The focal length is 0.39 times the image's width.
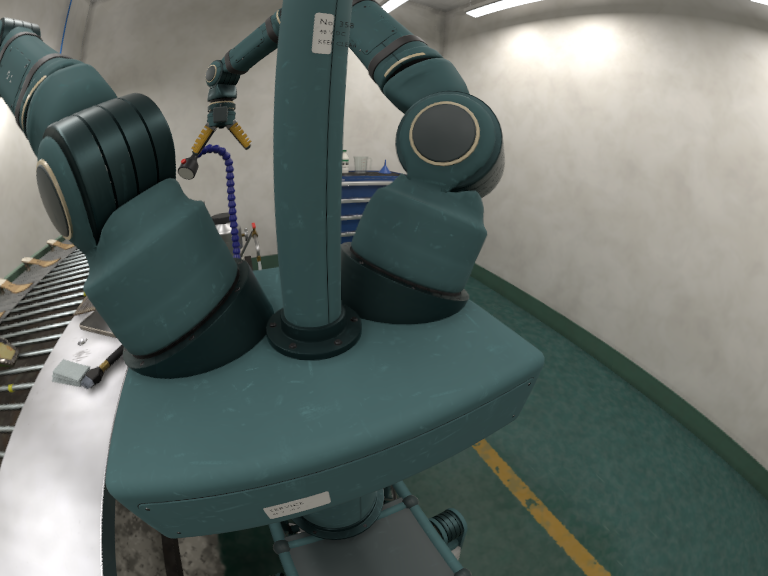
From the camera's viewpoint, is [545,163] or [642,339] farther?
[545,163]

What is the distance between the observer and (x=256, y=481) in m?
0.141

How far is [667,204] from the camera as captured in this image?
1048 mm

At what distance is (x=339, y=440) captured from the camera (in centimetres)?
16.7

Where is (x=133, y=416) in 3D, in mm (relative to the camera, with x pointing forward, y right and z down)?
(147, -183, 94)

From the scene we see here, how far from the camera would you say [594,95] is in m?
1.250

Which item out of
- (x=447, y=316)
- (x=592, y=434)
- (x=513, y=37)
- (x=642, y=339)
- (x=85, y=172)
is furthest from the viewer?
(x=513, y=37)

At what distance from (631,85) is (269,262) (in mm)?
3066

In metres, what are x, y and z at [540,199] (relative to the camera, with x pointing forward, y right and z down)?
(1.868, 1.126, -0.637)

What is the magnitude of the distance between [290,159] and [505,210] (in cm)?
232.6

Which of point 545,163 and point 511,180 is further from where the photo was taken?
point 511,180

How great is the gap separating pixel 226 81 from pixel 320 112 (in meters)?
0.574

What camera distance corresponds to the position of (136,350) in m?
0.181

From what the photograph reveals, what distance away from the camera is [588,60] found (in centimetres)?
117.6

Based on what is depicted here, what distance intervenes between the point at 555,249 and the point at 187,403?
2174 mm

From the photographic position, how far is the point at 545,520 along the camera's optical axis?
0.752 meters

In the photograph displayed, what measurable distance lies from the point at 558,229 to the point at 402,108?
6.238 feet

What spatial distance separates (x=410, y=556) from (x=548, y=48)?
8.683ft

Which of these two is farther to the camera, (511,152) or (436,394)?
(511,152)

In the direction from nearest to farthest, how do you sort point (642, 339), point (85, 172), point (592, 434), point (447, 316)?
point (85, 172) < point (447, 316) < point (592, 434) < point (642, 339)

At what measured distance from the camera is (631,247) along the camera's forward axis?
4.315 feet

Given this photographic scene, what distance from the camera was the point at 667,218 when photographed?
3.500ft

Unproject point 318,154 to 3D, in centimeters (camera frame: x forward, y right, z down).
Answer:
(18.0, -4.4, -8.9)
